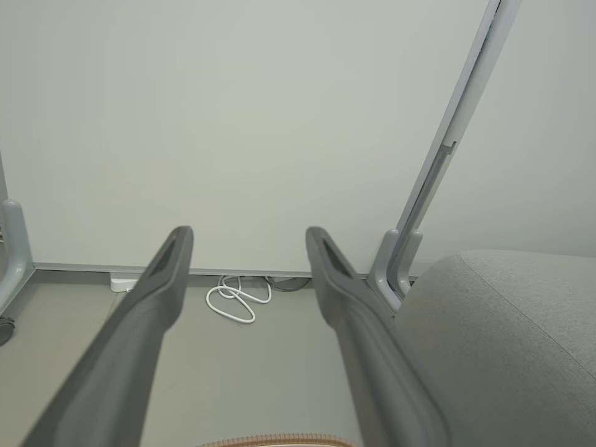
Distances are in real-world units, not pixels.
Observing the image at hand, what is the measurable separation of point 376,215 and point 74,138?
0.75 metres

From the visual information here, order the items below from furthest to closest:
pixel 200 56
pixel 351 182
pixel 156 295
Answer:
pixel 351 182
pixel 200 56
pixel 156 295

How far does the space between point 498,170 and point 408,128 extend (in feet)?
1.07

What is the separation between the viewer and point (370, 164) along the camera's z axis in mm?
776

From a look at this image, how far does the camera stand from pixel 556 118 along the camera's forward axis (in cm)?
84.6

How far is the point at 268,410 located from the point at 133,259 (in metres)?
0.47

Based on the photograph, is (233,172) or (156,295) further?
(233,172)

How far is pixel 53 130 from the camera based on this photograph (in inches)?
21.18

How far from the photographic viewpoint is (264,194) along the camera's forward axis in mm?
739

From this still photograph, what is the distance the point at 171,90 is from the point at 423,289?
2.137 ft

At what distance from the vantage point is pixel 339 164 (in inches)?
29.62

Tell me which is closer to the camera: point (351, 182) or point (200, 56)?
point (200, 56)

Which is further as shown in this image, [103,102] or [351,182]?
[351,182]

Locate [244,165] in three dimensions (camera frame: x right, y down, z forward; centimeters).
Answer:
(-12.3, -13.4, 68.6)

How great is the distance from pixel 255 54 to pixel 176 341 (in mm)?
643

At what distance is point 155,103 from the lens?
570mm

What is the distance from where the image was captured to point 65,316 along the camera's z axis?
644mm

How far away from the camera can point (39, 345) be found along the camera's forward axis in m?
0.57

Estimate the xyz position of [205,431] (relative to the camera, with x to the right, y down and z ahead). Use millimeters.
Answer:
(-165, 377, 533)

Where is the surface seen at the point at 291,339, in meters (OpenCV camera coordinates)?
(-0.017, 0.291, 0.772)

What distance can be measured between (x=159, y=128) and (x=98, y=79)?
0.462 feet

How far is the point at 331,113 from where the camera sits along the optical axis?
2.242ft

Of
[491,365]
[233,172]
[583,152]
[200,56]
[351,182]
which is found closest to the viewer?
[491,365]
